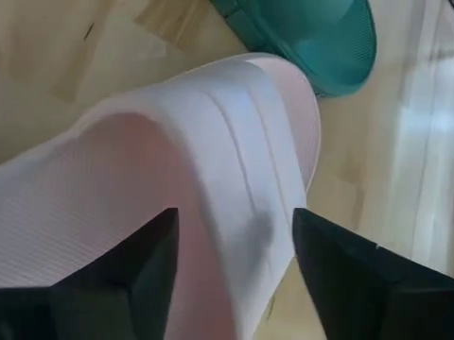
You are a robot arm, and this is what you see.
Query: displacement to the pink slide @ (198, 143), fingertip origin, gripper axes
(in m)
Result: left: 0.016 metres / up: 0.031 metres / back: 0.009 metres
